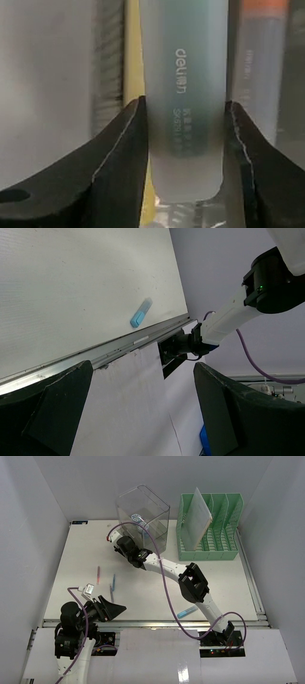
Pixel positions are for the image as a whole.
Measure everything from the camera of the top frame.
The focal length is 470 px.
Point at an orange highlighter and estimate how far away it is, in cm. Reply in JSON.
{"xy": [262, 30], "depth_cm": 22.2}
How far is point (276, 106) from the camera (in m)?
0.212
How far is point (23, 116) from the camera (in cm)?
24.1
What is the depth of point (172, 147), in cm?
14.5
